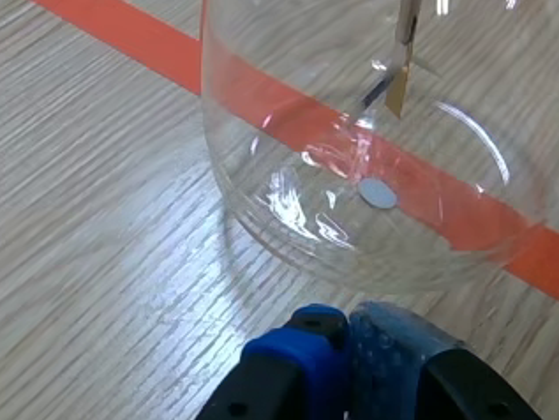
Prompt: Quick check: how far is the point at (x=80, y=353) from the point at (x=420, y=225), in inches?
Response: ~3.7 in

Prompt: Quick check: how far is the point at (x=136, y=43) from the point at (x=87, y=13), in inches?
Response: ~1.0 in

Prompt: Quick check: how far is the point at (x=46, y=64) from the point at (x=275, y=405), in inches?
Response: ~6.4 in

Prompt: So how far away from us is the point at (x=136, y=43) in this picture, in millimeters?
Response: It's about 239 mm away.

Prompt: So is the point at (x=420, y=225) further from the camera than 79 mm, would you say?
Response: yes

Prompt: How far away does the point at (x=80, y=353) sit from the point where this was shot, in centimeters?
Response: Somewhere near 16.5 cm.

